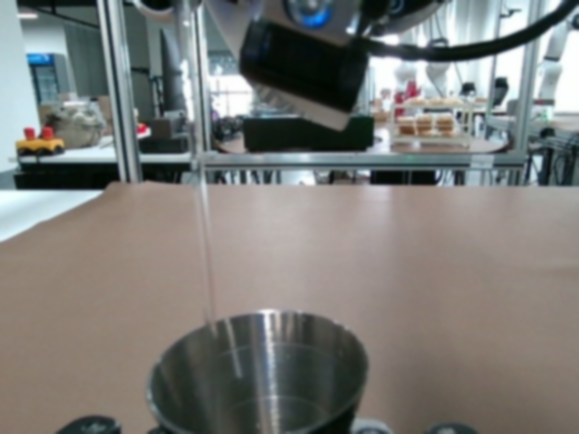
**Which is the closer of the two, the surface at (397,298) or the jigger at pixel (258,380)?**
The jigger at pixel (258,380).

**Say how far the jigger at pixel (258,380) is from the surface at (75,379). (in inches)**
11.0 inches.

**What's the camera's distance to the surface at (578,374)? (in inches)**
14.1 inches.

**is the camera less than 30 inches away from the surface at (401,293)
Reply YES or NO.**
YES.

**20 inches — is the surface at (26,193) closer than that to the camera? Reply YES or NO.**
NO.

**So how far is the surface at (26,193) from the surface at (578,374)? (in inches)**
46.5 inches.

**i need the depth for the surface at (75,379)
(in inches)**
15.0 inches.

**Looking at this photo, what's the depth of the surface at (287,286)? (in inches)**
21.7 inches.

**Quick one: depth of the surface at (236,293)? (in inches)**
21.1 inches.

